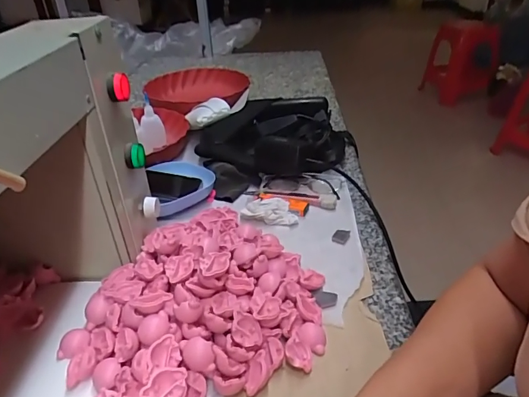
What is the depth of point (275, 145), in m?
0.682
